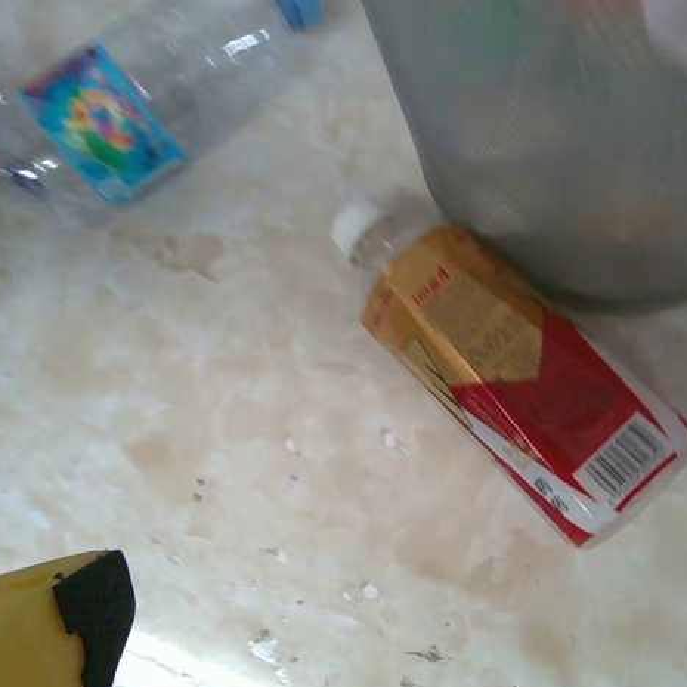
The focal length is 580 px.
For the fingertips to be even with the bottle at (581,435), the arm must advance 11.3 cm.
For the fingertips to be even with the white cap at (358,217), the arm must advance 20.7 cm.
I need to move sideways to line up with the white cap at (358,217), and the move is 2.5 cm to the left.
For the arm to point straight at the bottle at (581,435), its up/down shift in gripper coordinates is 4.6 cm down.
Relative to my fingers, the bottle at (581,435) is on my right.
